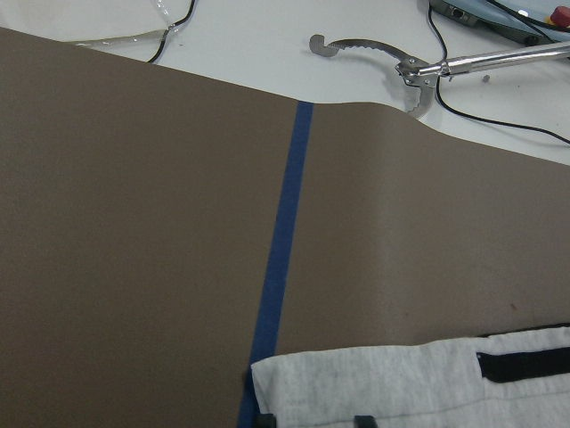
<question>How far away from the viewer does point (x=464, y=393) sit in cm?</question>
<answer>17.7</answer>
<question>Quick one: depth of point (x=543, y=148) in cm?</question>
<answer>45.9</answer>
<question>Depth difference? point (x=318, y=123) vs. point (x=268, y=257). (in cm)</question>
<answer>5.8</answer>
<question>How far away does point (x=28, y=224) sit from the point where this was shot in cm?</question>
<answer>18.9</answer>
